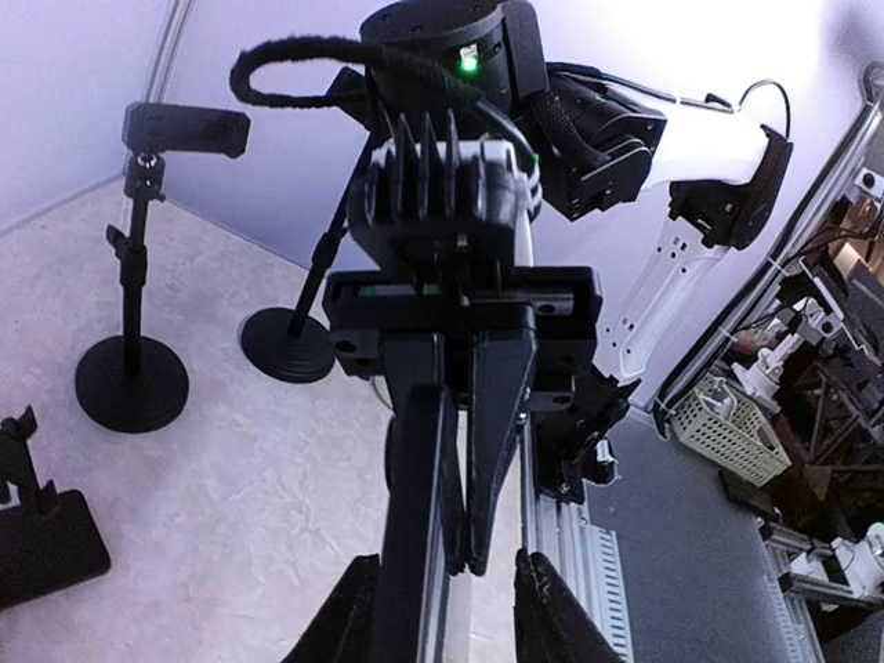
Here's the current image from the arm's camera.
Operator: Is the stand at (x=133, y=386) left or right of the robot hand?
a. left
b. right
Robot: a
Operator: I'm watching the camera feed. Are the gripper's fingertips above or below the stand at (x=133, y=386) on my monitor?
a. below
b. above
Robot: a
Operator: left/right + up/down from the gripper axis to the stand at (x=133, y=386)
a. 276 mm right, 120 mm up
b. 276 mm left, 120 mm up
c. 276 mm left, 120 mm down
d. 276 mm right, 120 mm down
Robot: c
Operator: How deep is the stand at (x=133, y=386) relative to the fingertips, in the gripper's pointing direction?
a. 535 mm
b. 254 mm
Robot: b
